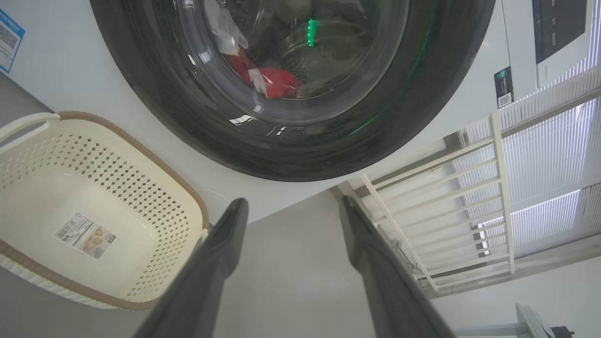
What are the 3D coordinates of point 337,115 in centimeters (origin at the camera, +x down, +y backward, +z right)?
(-10.6, -36.6, 5.8)

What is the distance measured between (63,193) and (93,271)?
0.152 meters

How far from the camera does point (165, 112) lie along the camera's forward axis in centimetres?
35.5

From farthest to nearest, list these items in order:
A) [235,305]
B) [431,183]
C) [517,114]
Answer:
[431,183] → [517,114] → [235,305]

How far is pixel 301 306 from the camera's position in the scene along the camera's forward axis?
81.2 centimetres

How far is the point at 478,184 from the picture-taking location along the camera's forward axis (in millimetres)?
1637

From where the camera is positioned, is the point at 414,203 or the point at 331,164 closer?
the point at 331,164

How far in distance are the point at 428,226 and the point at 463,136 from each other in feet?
3.030

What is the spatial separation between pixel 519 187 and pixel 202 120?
2.243m

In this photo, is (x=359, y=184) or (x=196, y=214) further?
(x=359, y=184)

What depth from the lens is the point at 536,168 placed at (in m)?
1.550

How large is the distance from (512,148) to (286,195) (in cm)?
171.6

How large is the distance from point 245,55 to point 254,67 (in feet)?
0.084

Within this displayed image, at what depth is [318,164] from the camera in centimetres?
40.4

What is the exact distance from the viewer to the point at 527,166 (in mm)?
1547

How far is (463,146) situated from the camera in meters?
1.513

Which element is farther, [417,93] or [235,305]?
[235,305]

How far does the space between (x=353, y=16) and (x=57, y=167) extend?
1.854ft

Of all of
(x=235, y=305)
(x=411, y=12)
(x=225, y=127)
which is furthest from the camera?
(x=235, y=305)

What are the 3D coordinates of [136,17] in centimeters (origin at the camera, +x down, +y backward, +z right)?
(-21.4, -28.1, -21.3)

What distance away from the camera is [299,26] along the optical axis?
1.233 ft

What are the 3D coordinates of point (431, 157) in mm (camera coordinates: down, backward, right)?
(-174, -1616, 928)

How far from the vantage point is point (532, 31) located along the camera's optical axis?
29.7 centimetres
